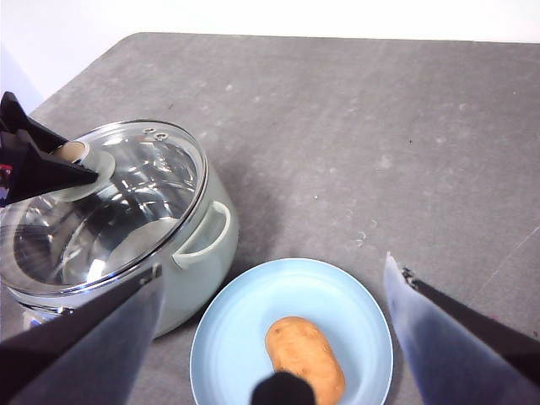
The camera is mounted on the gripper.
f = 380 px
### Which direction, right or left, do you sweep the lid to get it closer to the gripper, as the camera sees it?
right

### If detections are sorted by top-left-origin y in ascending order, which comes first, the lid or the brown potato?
the lid

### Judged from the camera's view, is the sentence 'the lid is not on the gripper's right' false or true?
true

